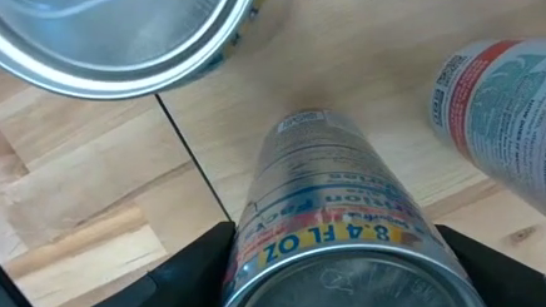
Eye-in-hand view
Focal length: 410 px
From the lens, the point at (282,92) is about 19.4 cm away.
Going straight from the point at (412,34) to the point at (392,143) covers 5.1 cm.
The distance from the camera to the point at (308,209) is 7.9 cm.
